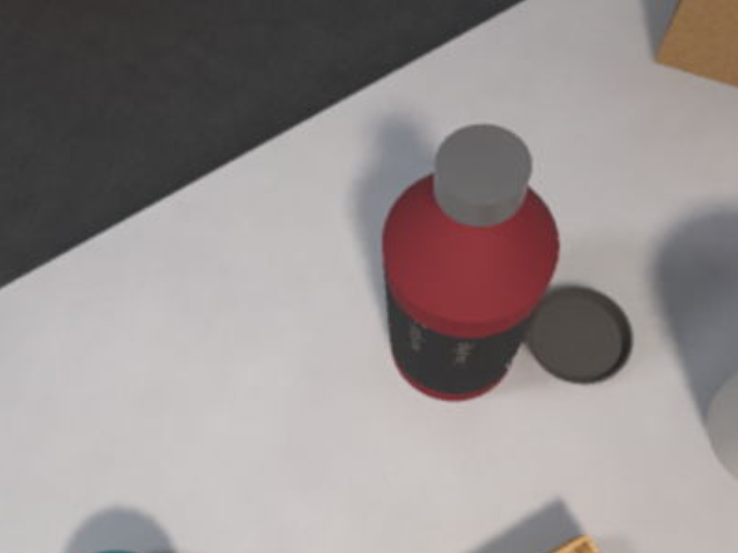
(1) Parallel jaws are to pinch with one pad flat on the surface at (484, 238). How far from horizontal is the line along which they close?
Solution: 33 deg
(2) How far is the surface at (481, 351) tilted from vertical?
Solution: 0 deg
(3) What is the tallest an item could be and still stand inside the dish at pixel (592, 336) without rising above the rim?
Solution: 0.6 centimetres
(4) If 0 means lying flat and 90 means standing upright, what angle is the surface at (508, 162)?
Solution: 0 deg
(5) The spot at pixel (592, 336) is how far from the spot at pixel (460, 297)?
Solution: 14.5 centimetres
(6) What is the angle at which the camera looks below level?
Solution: 64 deg
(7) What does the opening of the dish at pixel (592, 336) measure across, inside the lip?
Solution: 5.2 centimetres
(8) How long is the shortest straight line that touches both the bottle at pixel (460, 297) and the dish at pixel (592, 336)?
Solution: 0.4 centimetres
